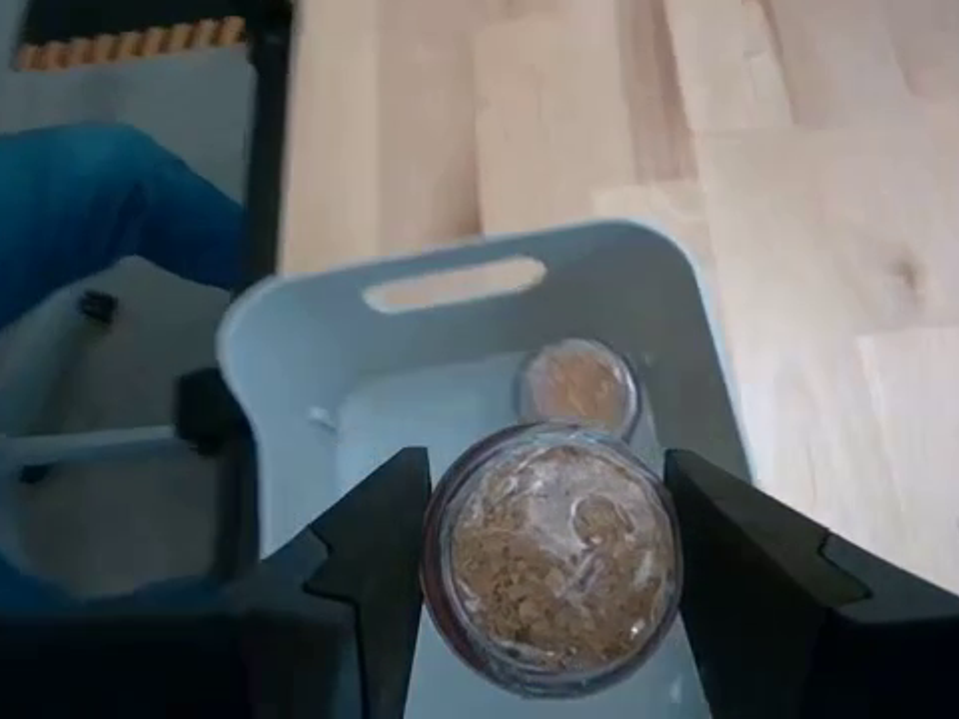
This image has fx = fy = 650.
How far is the round jar seen at (550, 572) from where the picture was taken? Roughly is fine. Tell me briefly.
Answer: 84mm.
